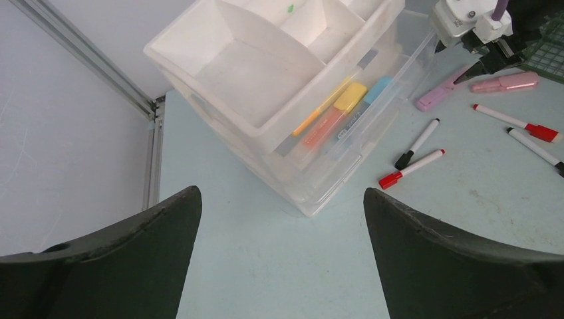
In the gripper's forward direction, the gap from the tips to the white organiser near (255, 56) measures 0.22 metres.
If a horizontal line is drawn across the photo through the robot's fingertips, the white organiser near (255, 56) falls above it.
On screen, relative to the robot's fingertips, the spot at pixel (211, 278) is lower.
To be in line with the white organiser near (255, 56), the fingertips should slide 0.03 metres to the left.
